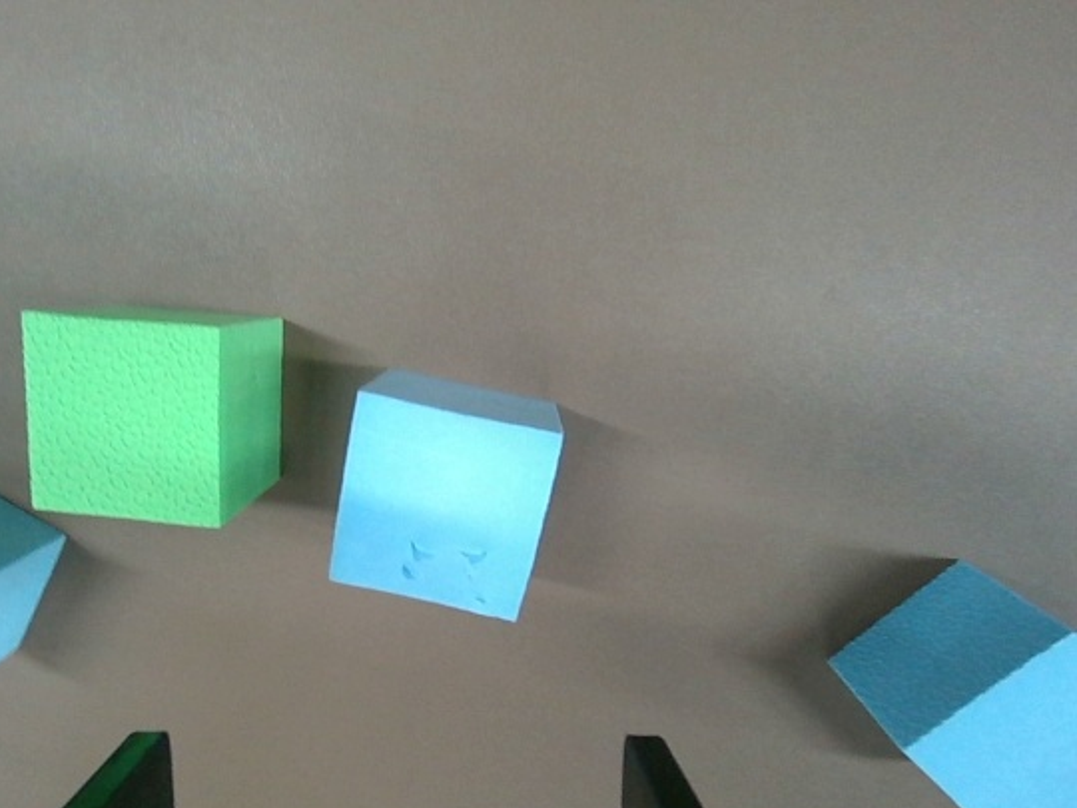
* **estimated depth of the green cube:** 8.9 in
* **the green cube breadth:** 3.2 in
